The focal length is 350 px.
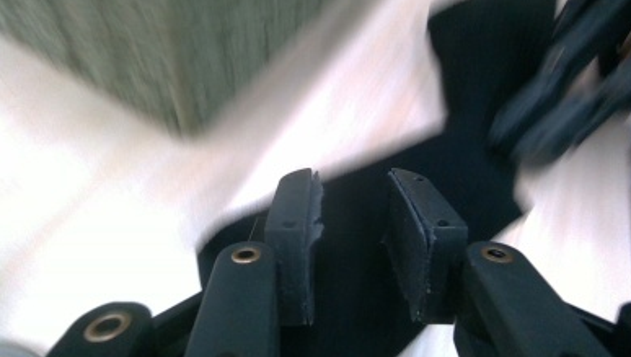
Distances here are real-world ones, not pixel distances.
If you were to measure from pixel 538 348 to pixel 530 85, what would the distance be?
15.7 cm

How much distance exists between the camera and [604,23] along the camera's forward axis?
154 millimetres

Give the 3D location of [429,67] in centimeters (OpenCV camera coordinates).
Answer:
(6.5, -6.4, 20.1)

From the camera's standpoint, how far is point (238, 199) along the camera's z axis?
0.135m

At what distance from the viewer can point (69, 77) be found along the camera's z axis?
0.146 metres

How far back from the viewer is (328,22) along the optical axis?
0.202m

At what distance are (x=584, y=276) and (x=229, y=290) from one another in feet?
0.533

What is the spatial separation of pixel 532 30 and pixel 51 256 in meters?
0.228

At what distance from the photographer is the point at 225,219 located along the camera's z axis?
13.0 centimetres

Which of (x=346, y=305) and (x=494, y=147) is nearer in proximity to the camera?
(x=346, y=305)

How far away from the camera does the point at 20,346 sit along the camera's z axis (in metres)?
0.097

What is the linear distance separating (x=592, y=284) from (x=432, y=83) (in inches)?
4.74

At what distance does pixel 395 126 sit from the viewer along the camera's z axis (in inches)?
6.77

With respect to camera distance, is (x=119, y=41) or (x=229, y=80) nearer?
(x=119, y=41)

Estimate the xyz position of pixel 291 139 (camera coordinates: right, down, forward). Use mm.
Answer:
(-11, -17, 155)

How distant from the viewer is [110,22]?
0.112 metres

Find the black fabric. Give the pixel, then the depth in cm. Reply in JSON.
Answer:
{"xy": [468, 158], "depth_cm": 16.6}

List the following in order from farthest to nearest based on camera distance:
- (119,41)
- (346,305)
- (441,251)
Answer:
1. (119,41)
2. (346,305)
3. (441,251)
